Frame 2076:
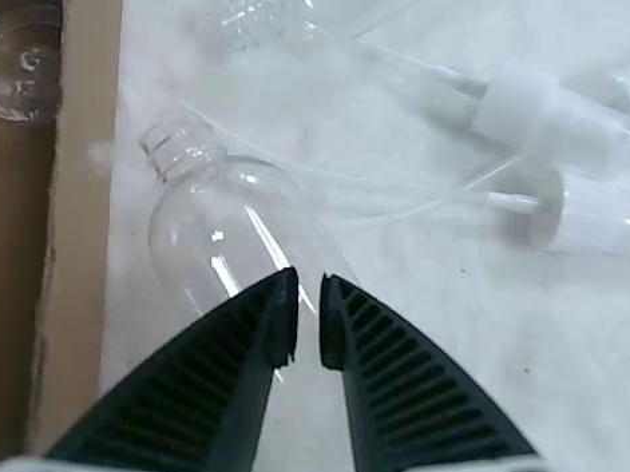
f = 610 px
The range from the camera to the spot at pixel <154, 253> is 18.3 cm.
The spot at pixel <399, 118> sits 20.1 cm from the camera.
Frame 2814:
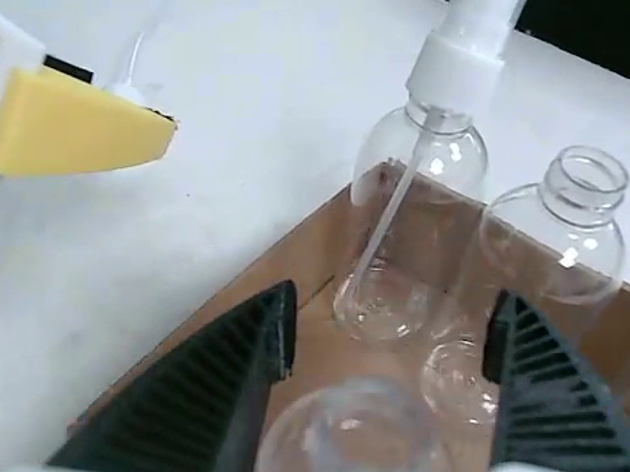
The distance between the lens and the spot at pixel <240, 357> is 11.0 cm.
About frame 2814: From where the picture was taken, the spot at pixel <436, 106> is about 16.7 cm away.
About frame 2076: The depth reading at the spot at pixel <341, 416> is 17.5 cm.
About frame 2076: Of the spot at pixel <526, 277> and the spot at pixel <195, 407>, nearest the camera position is the spot at pixel <195, 407>.
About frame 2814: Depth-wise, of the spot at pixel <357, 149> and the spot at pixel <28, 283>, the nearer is the spot at pixel <28, 283>.
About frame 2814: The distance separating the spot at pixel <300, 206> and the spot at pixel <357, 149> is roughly 6.1 cm.
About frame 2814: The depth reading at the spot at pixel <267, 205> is 32.6 cm.
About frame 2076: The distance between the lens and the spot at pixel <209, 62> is 20.1 cm.
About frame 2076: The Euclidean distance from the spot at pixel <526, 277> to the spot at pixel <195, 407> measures 12.9 cm.
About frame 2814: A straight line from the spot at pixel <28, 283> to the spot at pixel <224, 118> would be 15.2 cm long.
